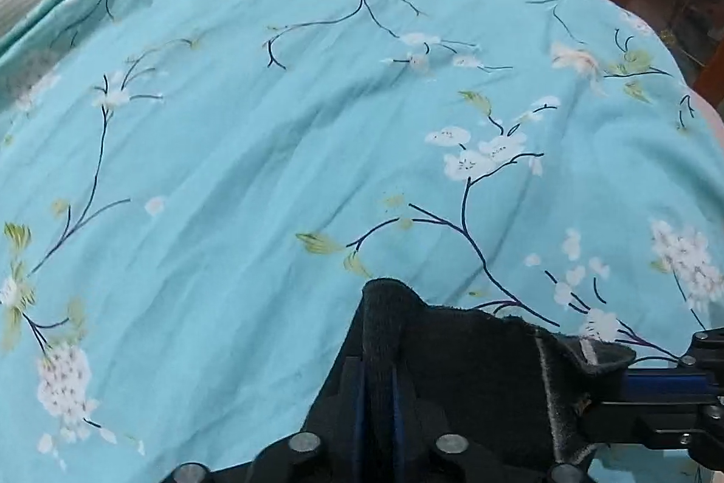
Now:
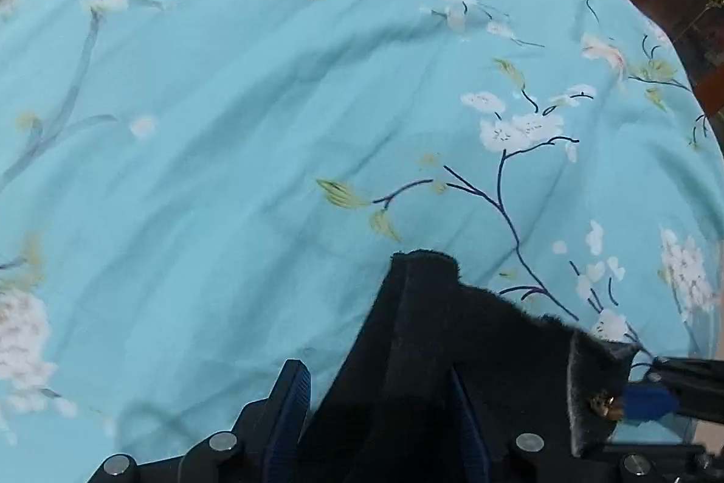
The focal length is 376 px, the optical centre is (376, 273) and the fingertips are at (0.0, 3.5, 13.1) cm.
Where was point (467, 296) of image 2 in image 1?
[429, 315]
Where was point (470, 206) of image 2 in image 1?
[435, 236]
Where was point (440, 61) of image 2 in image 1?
[406, 106]
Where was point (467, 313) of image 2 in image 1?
[430, 330]
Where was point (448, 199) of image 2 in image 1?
[414, 233]
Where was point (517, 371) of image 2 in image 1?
[487, 379]
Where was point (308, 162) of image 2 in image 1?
[289, 219]
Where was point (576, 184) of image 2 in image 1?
[546, 196]
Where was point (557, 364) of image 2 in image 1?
[532, 370]
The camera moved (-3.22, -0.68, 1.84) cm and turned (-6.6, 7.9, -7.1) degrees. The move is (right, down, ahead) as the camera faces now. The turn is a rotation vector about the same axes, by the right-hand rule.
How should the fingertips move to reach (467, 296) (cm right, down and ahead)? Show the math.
Same point in image 1: (429, 315)
Lens distortion: small
With the camera's turn undone = (429, 315) rotated by (6.6, -7.9, 7.1) degrees = (374, 274)
Disparity in x = 374 − 467 = -93 px
Pixels from centre = 374 − 376 = -2 px
Depth = (focal length × move right − pixels from centre × move ahead) ÷ disparity = (376 × (-3.22) − (-2) × 1.84) ÷ (-93) = (-1210.72 − (-3.68)) ÷ (-93) = -1207.04 ÷ (-93) = 13.0 cm
Right of the camera = (x − centre x) × depth ÷ focal length = (467 − 376) × 13.0 ÷ 376 = 3.1 cm
Down from the camera = (y − centre y) × depth ÷ focal length = (296 − 273) × 13.0 ÷ 376 = 0.8 cm
Offset = (right, down, depth) − fingertips = (3.1, 0.8, 13.0) − (0.0, 3.5, 13.1) = (3.1, -2.7, -0.1) cm
Would the fingertips close on that exact spot? no
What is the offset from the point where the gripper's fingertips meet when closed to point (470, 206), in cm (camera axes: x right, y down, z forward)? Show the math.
Same point in image 1: (435, 236)
Lens distortion: small
With the camera's turn undone = (435, 236) rotated by (6.6, -7.9, 7.1) degrees = (390, 197)
Disparity in x = 390 − 470 = -80 px
Pixels from centre = 390 − 376 = 14 px
Depth = (focal length × move right − pixels from centre × move ahead) ÷ disparity = (376 × (-3.22) − 14 × 1.84) ÷ (-80) = (-1210.72 − 25.76) ÷ (-80) = -1236.48 ÷ (-80) = 15.5 cm
Right of the camera ≈ 4.0 cm
Down from the camera ≈ -2.9 cm
Offset = (right, down, depth) − fingertips = (4.0, -2.9, 15.5) − (0.0, 3.5, 13.1) = (4.0, -6.4, 2.4) cm
Would the fingertips close on that exact spot? no
